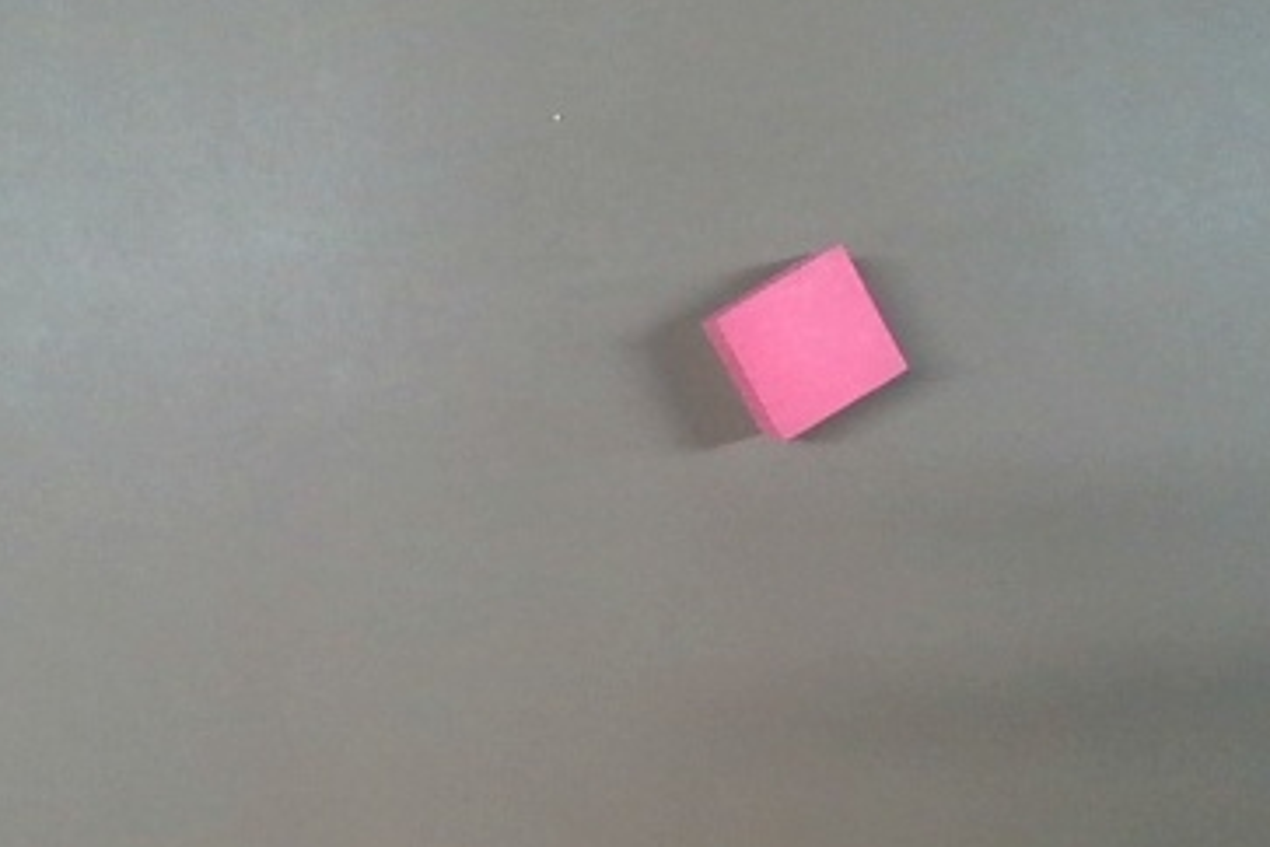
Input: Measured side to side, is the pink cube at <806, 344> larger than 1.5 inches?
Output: Yes.
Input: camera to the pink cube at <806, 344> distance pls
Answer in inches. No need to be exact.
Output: 22
